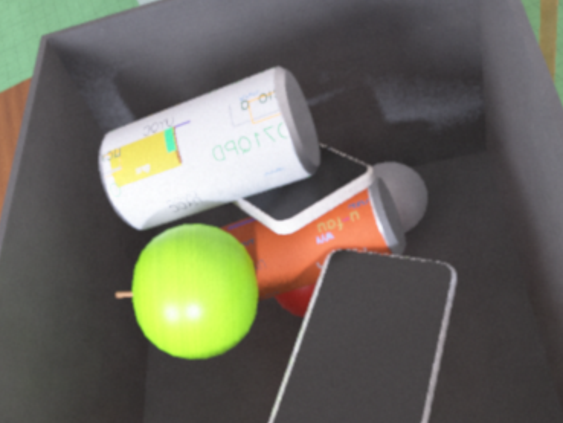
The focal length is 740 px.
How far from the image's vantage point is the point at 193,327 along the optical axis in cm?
39.3

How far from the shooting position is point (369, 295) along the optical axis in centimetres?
41.4

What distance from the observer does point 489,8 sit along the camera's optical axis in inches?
19.45

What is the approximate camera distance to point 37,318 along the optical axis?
16.87 inches

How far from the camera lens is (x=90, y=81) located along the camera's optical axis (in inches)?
21.91

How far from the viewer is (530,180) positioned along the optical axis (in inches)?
18.10

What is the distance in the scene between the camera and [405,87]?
0.585 m

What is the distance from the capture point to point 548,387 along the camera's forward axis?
1.678 ft

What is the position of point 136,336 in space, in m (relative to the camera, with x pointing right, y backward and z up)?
(-0.116, -0.580, -0.100)

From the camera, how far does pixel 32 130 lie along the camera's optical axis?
18.59 inches
